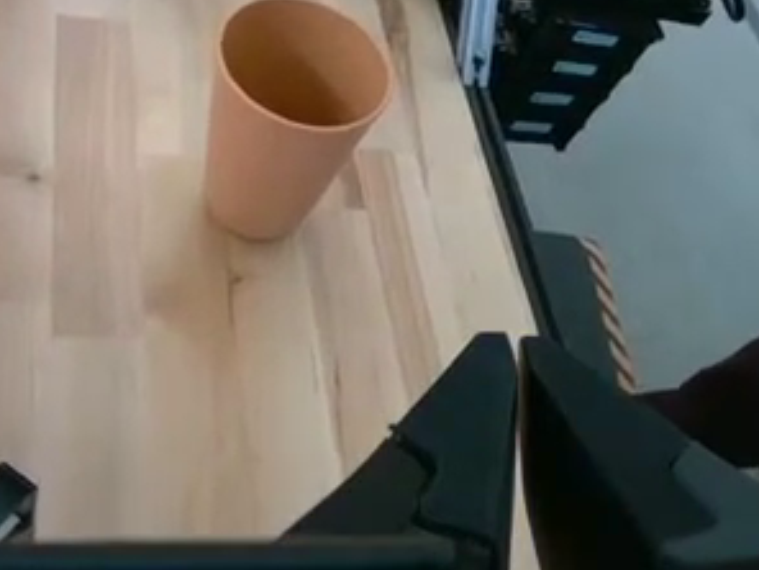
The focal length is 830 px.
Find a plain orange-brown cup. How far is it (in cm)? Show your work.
Position in the image: (306, 75)
Edge pixels: (207, 201), (341, 16)
Size in pixels = √((341 - 207)² + (201 - 16)²) = 228 px
Real size ≈ 12.5 cm
Distance from the camera = focal length × real size / size in pixels = 830 × 12.5 / 228 = 45.5 cm
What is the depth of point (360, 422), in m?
0.444
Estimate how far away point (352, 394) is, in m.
0.451
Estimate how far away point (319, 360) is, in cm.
45.4
